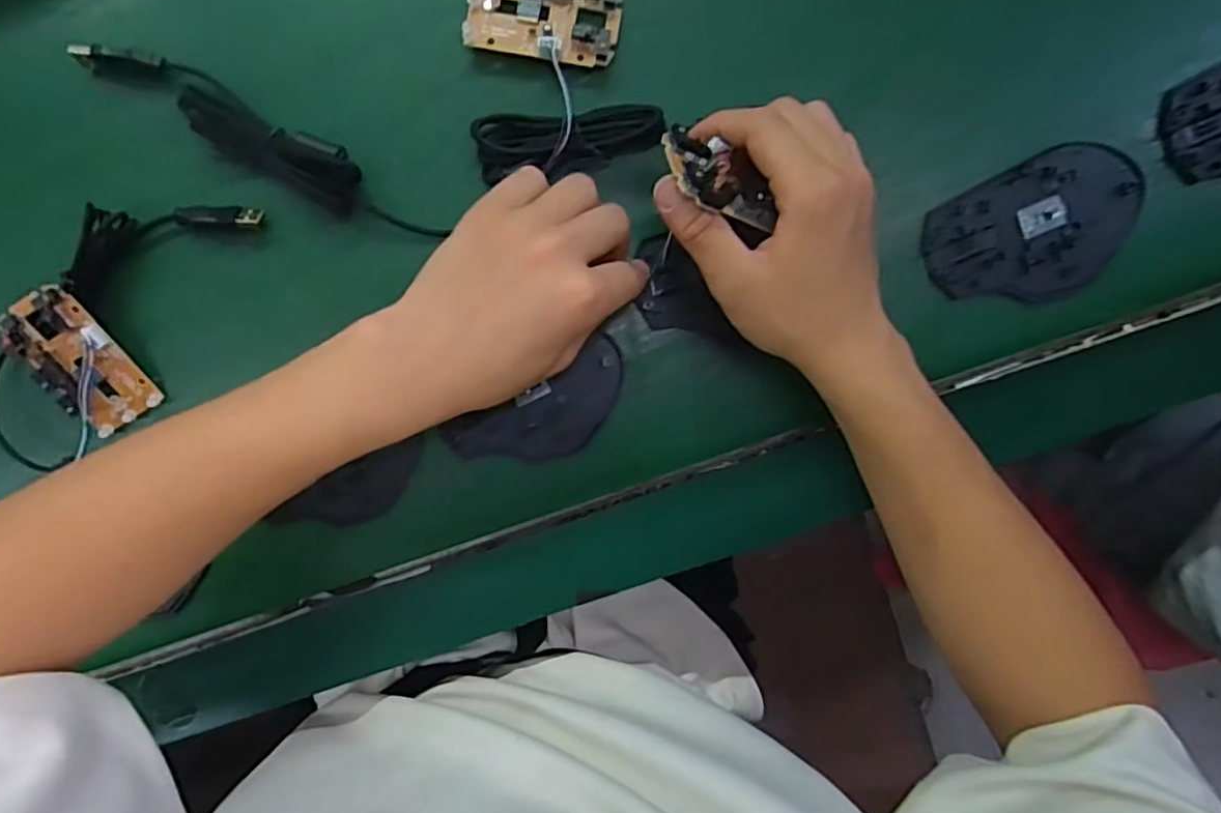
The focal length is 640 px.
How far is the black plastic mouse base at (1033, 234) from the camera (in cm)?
34.4
